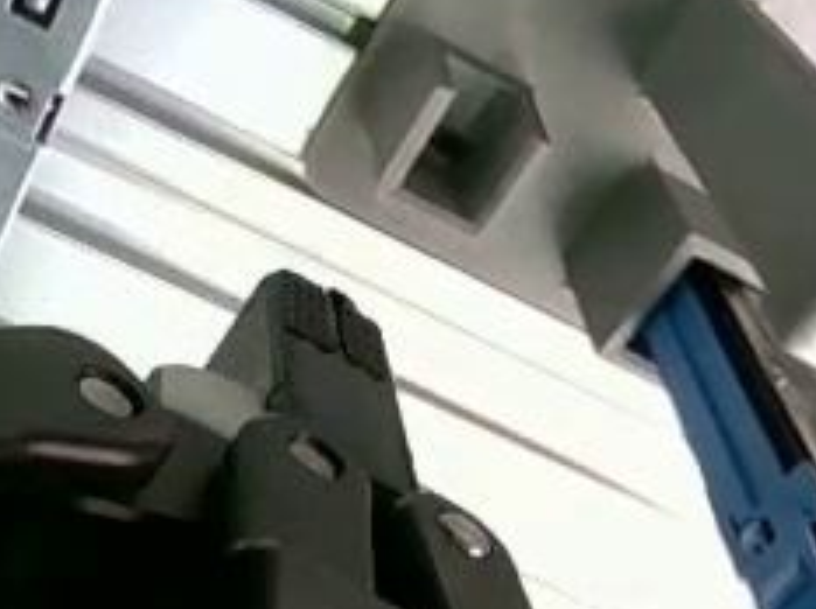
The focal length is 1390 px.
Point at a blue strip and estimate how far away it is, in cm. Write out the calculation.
Pixel: (765, 498)
Edges: (711, 502), (807, 461)
Size in the image = sqrt((807 - 711)^2 + (502 - 461)^2) = 104 px
Real size ≈ 2.1 cm
Depth = focal length * real size / size in the image = 1390 * 2.1 / 104 = 28.1 cm
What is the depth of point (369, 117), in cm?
34.5
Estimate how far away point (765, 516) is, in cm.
25.9
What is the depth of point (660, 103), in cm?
32.8
